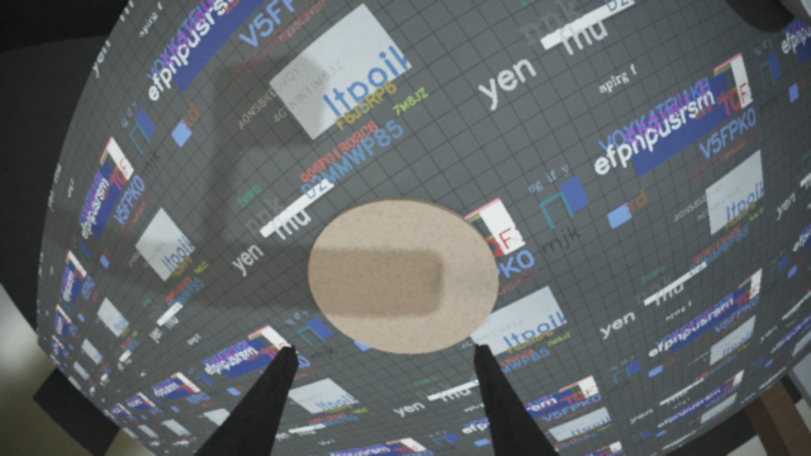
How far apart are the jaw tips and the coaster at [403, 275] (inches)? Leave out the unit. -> 2.3
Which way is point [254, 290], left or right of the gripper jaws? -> left
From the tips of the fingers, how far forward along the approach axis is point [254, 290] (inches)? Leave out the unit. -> 2.9
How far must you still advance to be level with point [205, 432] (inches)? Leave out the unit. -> 4.7
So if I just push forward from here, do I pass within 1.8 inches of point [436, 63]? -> No.
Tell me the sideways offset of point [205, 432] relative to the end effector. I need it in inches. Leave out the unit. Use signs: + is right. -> -9.9
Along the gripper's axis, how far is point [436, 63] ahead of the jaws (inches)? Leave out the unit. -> 1.9
